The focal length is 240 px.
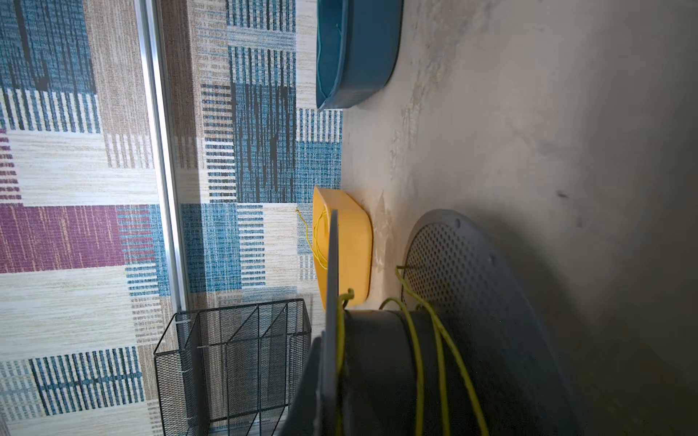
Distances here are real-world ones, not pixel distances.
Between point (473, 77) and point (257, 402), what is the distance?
84.7 centimetres

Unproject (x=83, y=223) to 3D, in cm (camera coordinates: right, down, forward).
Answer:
(-54.6, 2.8, 53.0)

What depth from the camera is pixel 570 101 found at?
0.102m

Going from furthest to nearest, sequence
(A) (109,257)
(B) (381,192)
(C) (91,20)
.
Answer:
(A) (109,257), (C) (91,20), (B) (381,192)

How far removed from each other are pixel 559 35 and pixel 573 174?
0.188 ft

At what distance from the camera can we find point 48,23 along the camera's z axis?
17.79 inches

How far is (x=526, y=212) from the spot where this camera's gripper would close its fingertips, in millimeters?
111

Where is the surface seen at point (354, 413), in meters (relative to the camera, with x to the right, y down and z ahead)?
(0.005, 0.049, 0.063)

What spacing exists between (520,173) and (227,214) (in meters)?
0.590

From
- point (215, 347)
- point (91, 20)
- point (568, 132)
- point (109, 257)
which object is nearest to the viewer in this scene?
point (568, 132)

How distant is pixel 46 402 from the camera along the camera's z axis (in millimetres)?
595

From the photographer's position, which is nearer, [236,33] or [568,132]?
[568,132]

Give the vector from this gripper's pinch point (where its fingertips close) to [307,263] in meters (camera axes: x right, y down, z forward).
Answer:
(-0.074, 0.081, 0.556)

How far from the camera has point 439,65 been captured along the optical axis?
0.190 metres

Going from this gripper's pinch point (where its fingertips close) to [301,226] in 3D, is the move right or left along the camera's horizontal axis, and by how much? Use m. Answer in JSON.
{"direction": "left", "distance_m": 0.087}

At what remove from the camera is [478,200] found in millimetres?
152

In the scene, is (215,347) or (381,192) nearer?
(381,192)

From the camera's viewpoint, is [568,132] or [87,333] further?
[87,333]

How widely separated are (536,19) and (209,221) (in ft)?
2.062

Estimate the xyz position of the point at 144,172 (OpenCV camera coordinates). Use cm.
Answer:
(-41.8, -7.8, 53.8)

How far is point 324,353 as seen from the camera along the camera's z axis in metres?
0.075

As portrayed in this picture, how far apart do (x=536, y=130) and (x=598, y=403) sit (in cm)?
10.7

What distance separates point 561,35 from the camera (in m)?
0.105

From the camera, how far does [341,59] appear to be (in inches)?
9.73

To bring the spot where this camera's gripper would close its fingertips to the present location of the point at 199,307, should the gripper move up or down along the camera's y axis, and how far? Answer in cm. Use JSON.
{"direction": "down", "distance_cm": 18.0}

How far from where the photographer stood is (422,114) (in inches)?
8.51

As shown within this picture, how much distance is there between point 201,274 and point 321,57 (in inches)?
21.29
